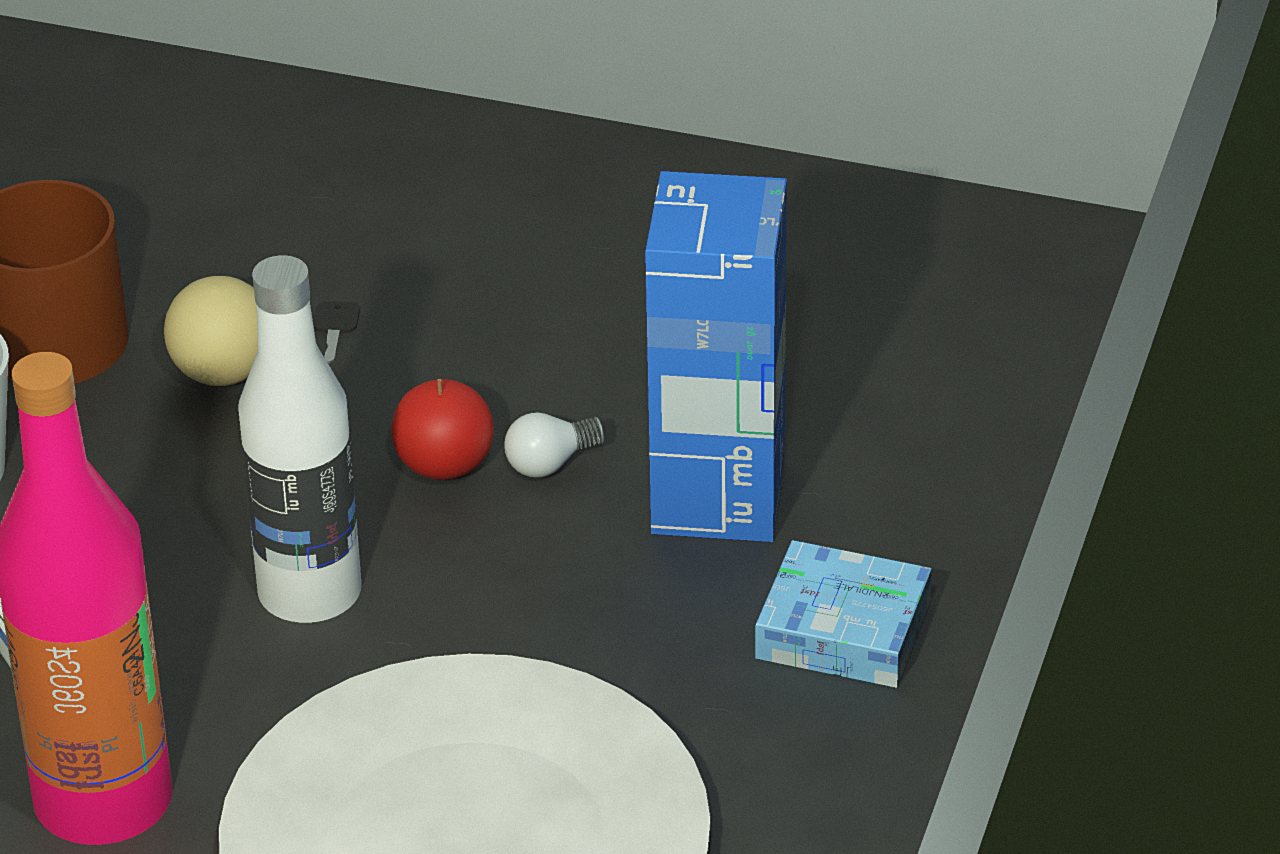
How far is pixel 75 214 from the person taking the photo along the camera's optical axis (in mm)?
2560

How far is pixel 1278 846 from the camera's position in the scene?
286.4cm

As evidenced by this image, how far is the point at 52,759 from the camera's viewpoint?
2.212 m

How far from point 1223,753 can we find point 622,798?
34.3 cm

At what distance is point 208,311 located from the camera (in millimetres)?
2495

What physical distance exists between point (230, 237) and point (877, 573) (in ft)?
1.738

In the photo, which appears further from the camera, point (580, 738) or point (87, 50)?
point (87, 50)

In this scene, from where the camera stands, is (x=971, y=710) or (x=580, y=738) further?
(x=580, y=738)

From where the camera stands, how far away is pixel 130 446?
2.497m

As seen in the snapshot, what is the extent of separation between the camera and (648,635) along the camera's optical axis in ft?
7.760

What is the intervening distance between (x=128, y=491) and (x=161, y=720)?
0.264 metres

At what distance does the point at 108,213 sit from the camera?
2.524 metres

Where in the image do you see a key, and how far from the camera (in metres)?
[335, 323], 2.578 metres

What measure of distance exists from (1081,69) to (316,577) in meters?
0.602

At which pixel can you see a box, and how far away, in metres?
(716, 354), 2.335 metres

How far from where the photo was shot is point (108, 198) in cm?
268.3

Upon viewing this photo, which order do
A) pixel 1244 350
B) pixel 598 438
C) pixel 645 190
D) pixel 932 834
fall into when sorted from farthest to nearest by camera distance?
pixel 645 190 > pixel 598 438 > pixel 1244 350 > pixel 932 834

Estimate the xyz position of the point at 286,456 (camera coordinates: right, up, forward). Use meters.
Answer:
(-0.195, -0.016, 2.296)

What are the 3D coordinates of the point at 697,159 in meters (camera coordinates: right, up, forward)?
(0.037, 0.173, 2.704)
